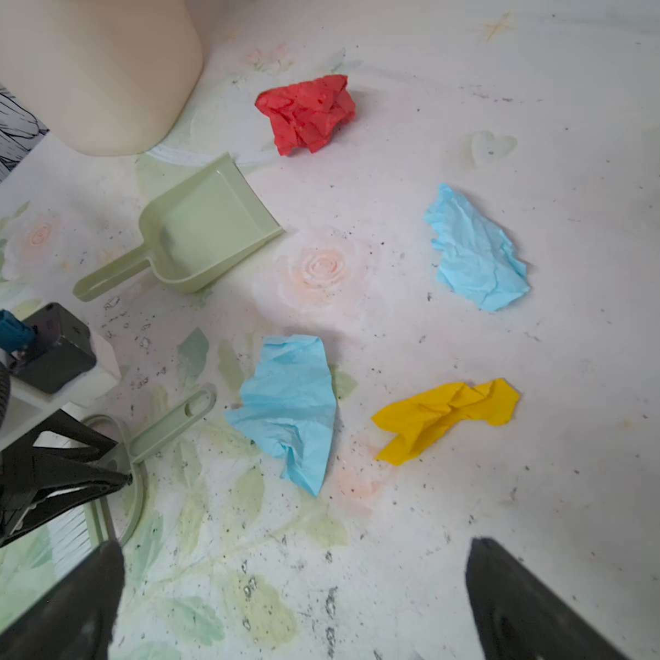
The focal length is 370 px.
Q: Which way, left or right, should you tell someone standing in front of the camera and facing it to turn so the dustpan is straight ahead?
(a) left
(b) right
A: (b) right
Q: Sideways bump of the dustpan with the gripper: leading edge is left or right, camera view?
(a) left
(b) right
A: (a) left
